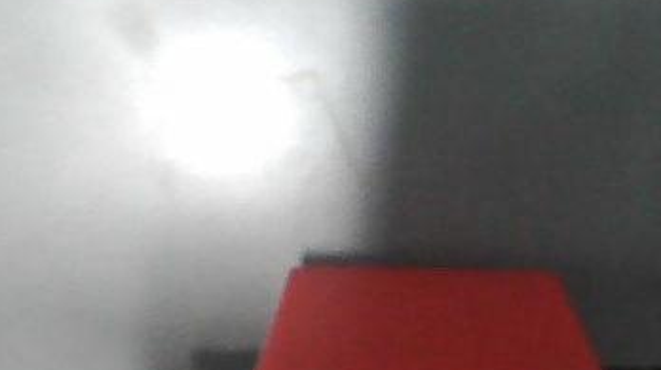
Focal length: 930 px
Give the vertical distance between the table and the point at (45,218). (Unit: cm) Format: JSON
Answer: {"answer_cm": 0.0}
